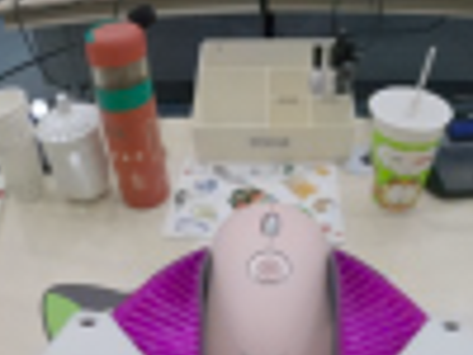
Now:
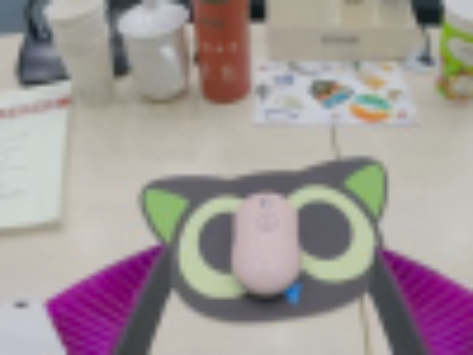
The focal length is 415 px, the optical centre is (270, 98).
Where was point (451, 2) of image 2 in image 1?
[379, 105]
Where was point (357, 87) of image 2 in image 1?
[282, 195]
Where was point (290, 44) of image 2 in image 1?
[218, 146]
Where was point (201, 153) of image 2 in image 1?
[104, 262]
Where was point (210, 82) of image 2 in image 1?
[125, 188]
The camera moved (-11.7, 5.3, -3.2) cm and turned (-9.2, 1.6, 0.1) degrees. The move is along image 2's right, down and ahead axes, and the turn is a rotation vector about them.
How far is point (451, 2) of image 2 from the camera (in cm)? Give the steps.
In image 1: (379, 105)
Lens distortion: too large to triangulate
Depth by eye ≈ 47.0 cm
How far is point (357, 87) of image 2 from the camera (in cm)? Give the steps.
In image 1: (282, 195)
Lens distortion: small
Corrected for the turn = (282, 195) rotated by (9.2, -1.6, -0.1) degrees = (270, 127)
Parallax in x = 270 − 357 = -87 px
Pixels from centre = 270 − 270 = 0 px
Depth = (focal length × move right − pixels from centre × move ahead) ÷ parallax = (415 × (-11.7) − 0 × (-3.2)) ÷ (-87) = (-4855.5 − 0) ÷ (-87) = -4855.5 ÷ (-87) = 55.8 cm
